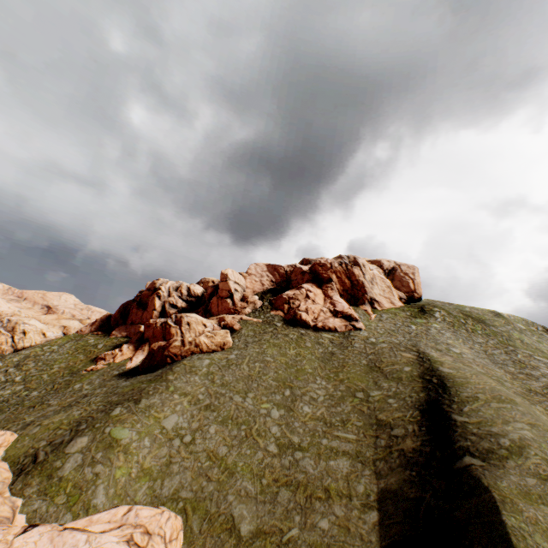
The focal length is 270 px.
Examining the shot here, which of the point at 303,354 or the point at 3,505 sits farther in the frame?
the point at 303,354

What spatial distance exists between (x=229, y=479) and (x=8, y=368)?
40.6m

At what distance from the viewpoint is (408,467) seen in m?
17.0

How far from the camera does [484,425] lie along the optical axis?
689 inches

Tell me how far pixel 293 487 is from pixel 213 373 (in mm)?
14575

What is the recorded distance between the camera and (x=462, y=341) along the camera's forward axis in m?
41.0

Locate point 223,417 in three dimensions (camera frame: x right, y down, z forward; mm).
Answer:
(-4376, 12530, 23938)

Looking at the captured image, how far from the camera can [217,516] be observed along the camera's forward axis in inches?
632

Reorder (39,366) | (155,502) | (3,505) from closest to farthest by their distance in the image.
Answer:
1. (3,505)
2. (155,502)
3. (39,366)

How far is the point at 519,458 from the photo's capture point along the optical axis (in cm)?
1422

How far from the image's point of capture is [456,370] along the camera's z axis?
90.0 feet

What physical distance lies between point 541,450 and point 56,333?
66.9 metres

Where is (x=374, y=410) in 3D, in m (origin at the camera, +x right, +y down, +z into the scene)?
(8.88, 12.05, 24.17)

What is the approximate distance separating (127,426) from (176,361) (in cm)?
1101

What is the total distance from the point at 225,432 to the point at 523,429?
66.1 ft

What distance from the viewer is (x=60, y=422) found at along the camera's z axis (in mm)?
22797

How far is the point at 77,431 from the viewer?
69.6 ft

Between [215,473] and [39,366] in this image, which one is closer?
[215,473]

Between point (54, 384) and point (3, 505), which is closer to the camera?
point (3, 505)

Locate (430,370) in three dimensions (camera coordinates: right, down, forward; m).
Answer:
(16.09, 9.92, 28.22)

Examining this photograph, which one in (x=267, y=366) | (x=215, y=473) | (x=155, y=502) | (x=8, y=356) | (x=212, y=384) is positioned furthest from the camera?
(x=8, y=356)

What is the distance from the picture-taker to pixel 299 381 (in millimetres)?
29547

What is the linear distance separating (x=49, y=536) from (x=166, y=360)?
71.8 feet
